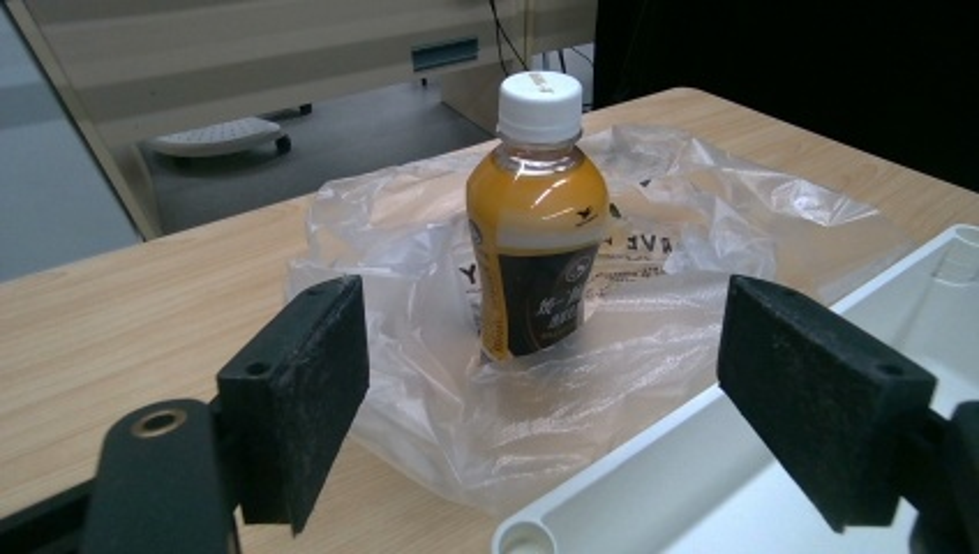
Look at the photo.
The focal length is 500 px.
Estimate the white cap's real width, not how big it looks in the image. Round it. Probably around 3cm.
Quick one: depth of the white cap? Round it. I'd say 17cm.
